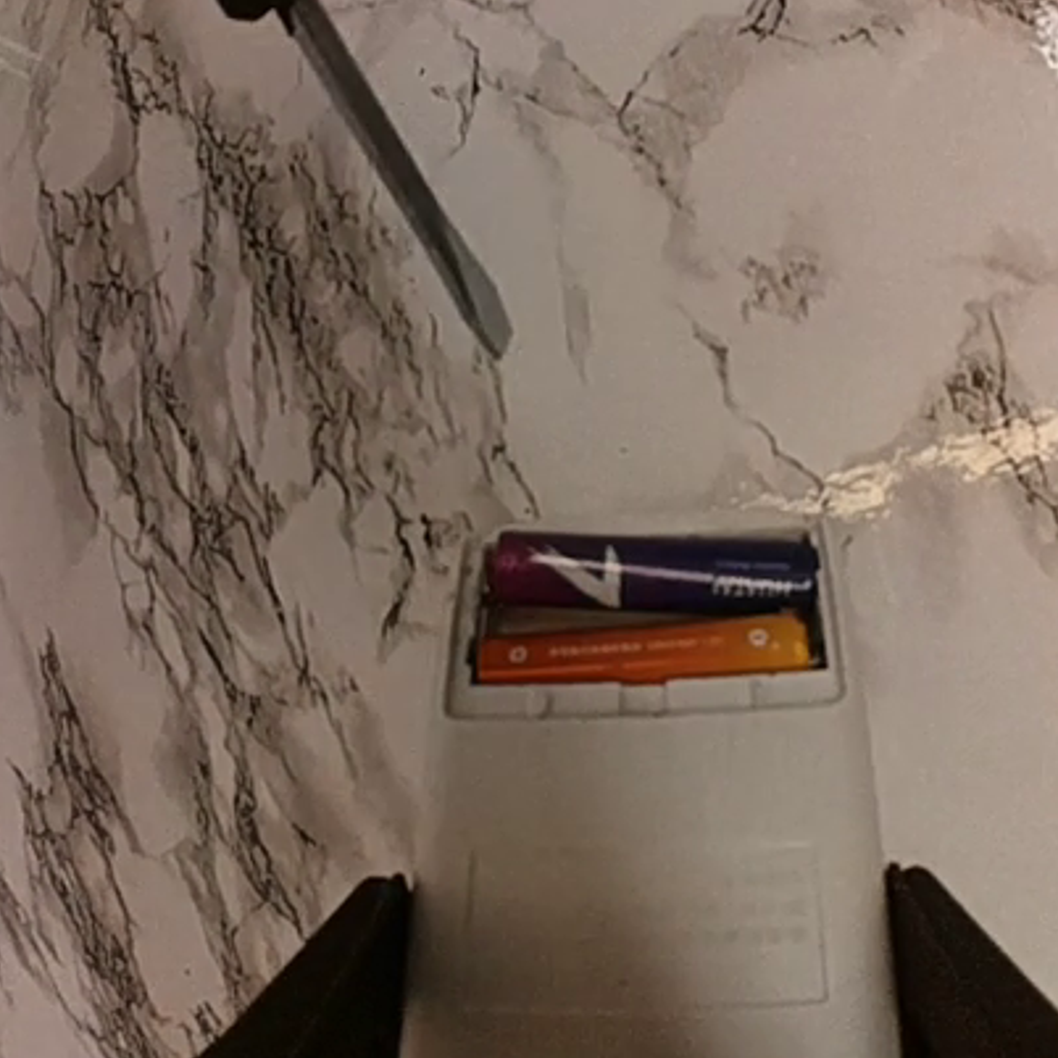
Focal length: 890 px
Any idea how far the purple battery at (540, 569) is from the orange battery at (761, 643) (inches)? Just the number.

1.2

Compute the depth of the purple battery at (540, 569) in camera coordinates. (in inches) Just the number.

4.5

how long the purple battery at (540, 569) is (inches)? Just the number.

1.7

Give me the depth of the orange battery at (761, 643). (in inches) Just the number.

4.3

